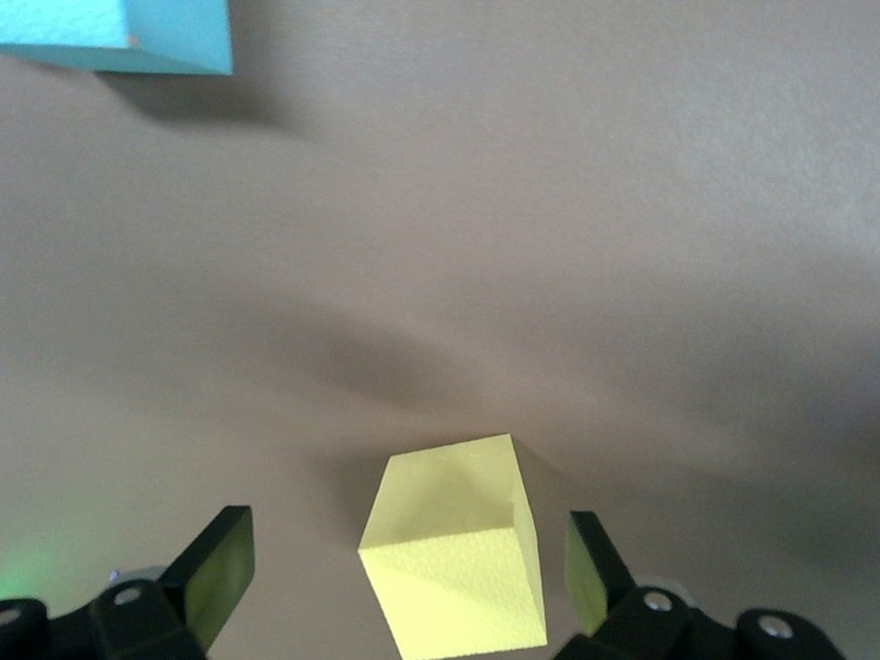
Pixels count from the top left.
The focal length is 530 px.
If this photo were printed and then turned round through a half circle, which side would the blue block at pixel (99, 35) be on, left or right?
Right.
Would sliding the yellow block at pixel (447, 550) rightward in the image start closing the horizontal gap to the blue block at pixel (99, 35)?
No.
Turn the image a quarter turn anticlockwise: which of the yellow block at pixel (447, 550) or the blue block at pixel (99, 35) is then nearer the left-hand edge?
The blue block.
